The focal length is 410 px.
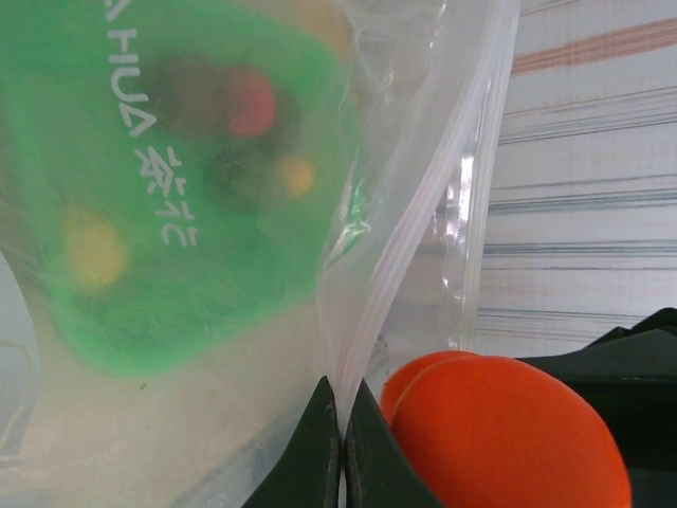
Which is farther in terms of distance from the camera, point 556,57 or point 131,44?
point 556,57

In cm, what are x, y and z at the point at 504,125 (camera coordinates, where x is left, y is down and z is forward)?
(-28.0, -20.8, 67.7)

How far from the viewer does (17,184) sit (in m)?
0.27

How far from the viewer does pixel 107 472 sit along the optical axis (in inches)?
13.35

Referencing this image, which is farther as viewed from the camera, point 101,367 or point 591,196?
point 591,196

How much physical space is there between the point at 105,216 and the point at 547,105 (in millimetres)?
642

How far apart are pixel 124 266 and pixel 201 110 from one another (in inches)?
5.45

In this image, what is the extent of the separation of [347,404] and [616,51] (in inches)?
28.62

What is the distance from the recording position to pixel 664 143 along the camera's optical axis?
582 millimetres

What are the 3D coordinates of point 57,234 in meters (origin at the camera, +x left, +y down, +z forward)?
(0.195, -0.012, 0.287)

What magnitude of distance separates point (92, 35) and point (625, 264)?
0.73m

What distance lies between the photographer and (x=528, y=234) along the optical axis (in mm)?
687

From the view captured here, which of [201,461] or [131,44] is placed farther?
[201,461]

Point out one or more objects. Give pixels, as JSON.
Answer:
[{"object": "zipper", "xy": [398, 251]}]

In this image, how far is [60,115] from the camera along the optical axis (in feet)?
0.92

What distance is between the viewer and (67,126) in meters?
0.28

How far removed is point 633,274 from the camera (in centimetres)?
62.6

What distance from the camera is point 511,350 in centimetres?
72.9
